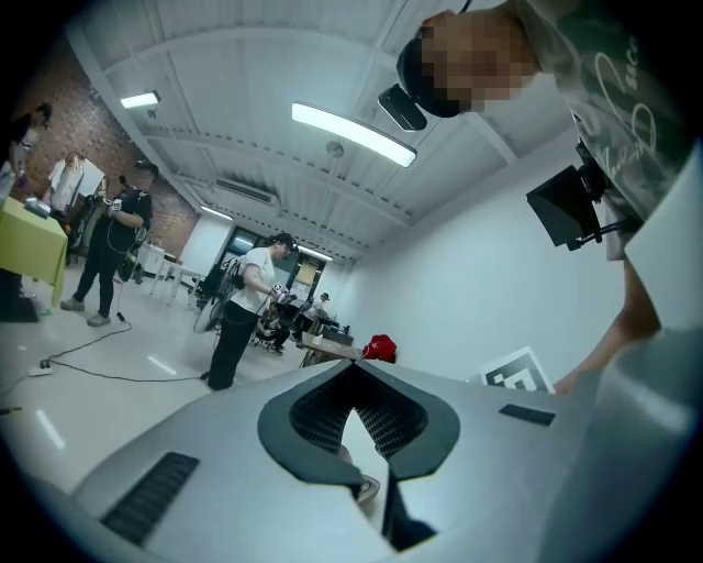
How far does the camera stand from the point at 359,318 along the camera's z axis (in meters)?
3.210

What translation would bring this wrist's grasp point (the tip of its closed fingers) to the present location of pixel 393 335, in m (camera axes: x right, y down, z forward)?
(0.525, 0.622, 1.822)

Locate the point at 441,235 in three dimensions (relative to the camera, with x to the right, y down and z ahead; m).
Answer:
(1.077, -0.531, 1.789)

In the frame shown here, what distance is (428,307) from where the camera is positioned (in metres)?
1.572

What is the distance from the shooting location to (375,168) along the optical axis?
6.374 feet

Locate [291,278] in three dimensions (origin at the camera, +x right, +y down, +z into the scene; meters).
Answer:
(-1.626, -0.052, 4.473)

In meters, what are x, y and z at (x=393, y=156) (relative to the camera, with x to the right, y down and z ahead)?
(0.398, -1.132, 1.283)

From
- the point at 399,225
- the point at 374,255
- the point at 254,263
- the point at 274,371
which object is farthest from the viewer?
the point at 374,255

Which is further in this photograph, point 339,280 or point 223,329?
point 339,280

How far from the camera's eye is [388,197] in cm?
238.4

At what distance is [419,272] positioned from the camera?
196.2cm

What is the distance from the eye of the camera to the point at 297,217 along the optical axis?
152.78 inches

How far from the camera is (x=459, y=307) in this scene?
121.6 cm

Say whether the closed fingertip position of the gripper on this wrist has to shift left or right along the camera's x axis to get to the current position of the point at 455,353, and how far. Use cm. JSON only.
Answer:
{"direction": "right", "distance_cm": 79.0}

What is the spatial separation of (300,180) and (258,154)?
2.703 feet

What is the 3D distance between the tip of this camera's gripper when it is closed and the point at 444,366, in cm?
138.6

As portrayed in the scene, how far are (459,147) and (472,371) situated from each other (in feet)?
6.650

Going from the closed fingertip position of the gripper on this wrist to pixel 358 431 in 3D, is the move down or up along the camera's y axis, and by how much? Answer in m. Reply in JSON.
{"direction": "down", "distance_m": 0.433}

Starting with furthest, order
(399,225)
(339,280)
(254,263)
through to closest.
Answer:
(339,280) → (399,225) → (254,263)

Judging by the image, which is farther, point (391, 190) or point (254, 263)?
point (391, 190)

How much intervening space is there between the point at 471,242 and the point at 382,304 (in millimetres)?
1550

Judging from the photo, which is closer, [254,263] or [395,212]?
[254,263]

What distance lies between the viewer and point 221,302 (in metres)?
1.199

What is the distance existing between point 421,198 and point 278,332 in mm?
3209

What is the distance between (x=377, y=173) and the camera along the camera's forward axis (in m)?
2.008

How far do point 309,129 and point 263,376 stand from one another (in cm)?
316.0

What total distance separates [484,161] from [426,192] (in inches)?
34.31
